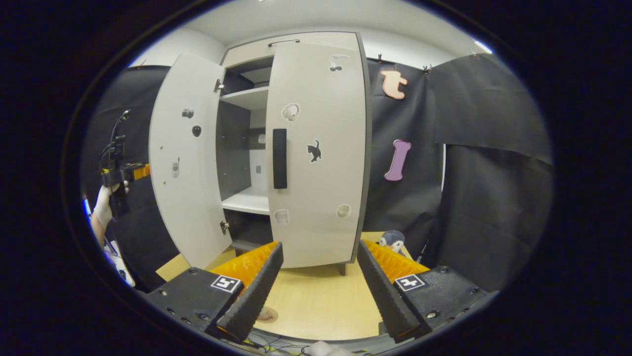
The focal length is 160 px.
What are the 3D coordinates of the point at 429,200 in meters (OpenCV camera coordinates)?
(0.793, 0.147, 0.898)

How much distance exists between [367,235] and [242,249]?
704 millimetres

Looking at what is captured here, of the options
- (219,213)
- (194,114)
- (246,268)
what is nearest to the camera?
(246,268)

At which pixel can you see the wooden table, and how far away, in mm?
[316, 301], 392 mm

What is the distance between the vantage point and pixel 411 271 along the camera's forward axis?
0.249 feet

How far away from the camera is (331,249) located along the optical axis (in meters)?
0.442

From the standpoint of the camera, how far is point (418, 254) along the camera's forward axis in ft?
3.284

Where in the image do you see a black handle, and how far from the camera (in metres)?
[280,158], 0.344 metres

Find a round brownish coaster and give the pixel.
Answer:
(269, 314)

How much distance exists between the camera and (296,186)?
0.382 metres

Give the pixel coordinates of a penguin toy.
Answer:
(392, 240)

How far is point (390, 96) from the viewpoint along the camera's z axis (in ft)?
2.539

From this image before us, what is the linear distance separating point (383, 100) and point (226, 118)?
86.4cm

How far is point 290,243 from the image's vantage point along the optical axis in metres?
0.420

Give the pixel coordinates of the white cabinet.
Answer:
(316,44)

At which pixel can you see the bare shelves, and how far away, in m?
(247, 200), 0.564 m

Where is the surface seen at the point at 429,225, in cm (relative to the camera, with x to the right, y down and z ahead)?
(85.2, 37.3, 92.7)

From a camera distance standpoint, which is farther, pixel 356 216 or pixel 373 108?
pixel 373 108

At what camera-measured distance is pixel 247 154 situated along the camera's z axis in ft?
2.265

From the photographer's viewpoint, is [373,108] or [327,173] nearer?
[327,173]

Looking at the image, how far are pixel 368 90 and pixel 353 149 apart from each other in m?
0.193

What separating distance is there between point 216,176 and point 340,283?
0.637 m

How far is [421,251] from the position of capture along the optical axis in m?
0.989
